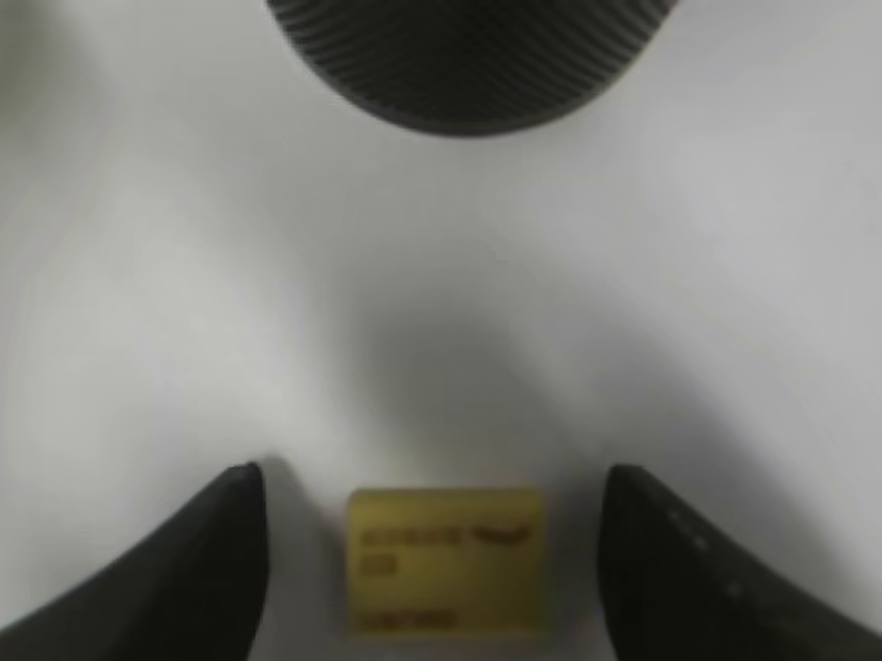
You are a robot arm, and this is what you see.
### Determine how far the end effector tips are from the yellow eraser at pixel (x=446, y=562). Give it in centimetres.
About 0.9 cm.

